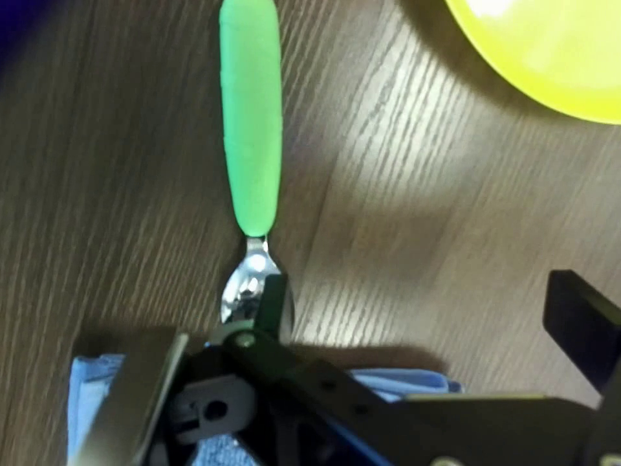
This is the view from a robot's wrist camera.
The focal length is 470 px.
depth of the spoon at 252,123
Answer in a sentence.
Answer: The spoon at 252,123 is at a depth of 6.7 in.
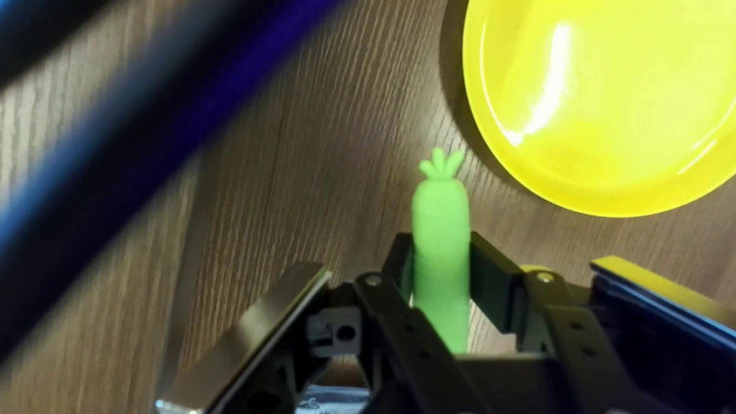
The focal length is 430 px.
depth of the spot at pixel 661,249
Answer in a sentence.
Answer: The spot at pixel 661,249 is at a depth of 10.5 in.
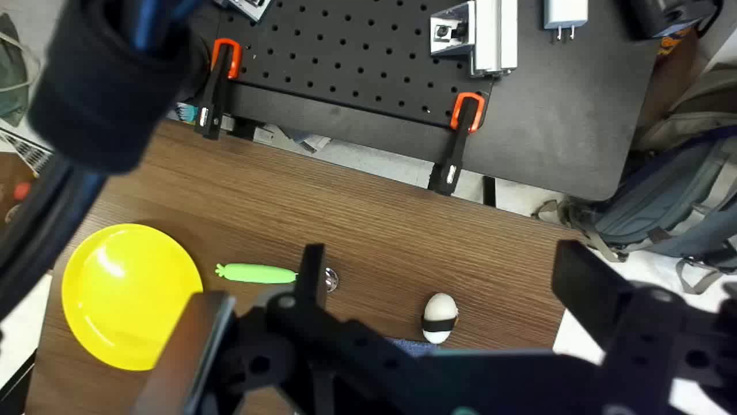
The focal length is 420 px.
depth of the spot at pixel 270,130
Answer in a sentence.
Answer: The spot at pixel 270,130 is at a depth of 20.5 in.
